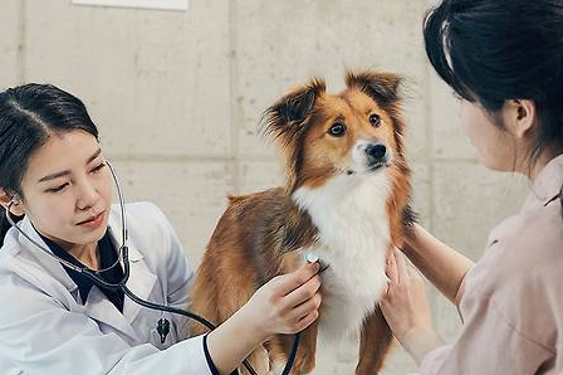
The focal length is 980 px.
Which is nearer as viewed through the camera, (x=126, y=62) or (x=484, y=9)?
(x=484, y=9)

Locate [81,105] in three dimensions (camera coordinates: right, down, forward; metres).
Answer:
(-0.39, -0.16, 1.91)

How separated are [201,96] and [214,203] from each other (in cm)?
44

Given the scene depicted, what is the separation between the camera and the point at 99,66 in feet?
12.7

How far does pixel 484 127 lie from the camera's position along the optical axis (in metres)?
1.40

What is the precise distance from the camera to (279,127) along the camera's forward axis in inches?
67.1

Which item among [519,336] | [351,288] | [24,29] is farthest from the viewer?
[24,29]

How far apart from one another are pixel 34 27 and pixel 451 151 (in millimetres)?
1837

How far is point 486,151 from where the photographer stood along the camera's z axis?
1.43 m

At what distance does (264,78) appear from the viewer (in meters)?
4.06

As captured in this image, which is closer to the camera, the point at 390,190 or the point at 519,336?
the point at 519,336

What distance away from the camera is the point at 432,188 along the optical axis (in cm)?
426

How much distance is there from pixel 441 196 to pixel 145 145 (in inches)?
51.6

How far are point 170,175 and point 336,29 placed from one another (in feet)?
3.11

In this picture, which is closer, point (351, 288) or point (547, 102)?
point (547, 102)

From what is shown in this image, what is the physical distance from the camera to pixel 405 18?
4256mm

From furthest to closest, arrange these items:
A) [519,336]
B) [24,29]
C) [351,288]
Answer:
[24,29], [351,288], [519,336]

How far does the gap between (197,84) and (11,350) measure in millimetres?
2363

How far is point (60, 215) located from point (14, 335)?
23 cm

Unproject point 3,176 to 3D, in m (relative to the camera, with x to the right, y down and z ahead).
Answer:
(-0.53, -0.02, 1.84)

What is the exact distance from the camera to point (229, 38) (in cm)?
403

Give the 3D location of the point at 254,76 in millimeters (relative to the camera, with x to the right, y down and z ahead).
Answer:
(-112, -460, 4050)

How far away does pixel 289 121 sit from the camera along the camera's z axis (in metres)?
1.69
